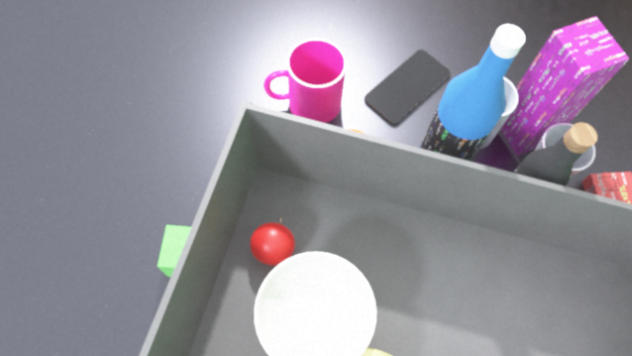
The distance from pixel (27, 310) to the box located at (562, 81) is 30 inches.
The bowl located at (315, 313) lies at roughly 25 inches from the camera.
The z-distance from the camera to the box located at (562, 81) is 25 inches.
